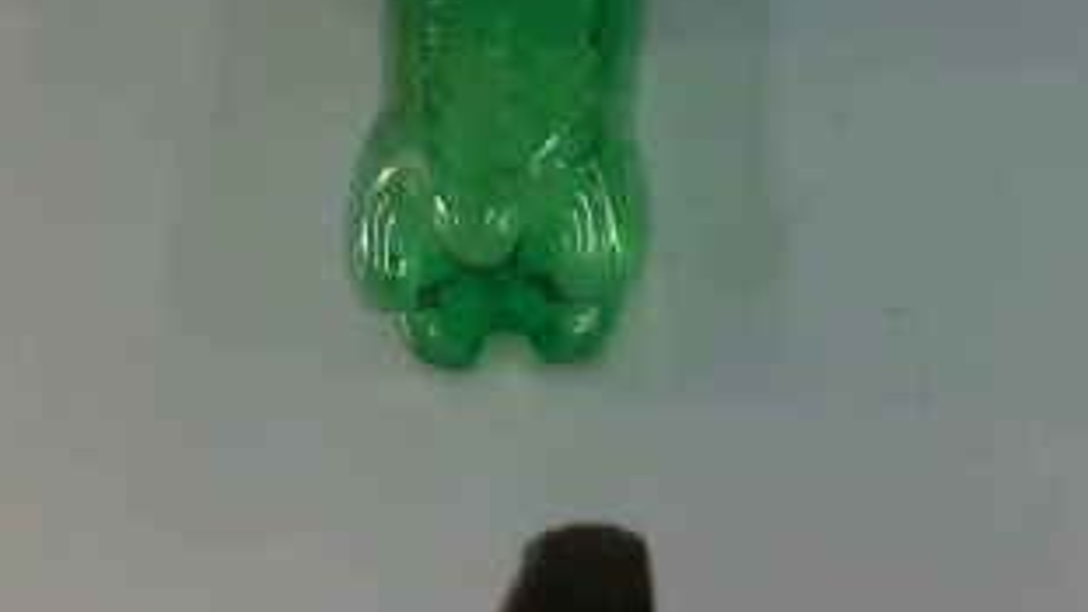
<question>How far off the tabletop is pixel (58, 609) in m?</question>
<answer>approximately 0.000 m</answer>
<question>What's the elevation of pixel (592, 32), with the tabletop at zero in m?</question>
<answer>approximately 0.048 m</answer>
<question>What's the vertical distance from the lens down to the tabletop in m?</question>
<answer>approximately 0.391 m</answer>
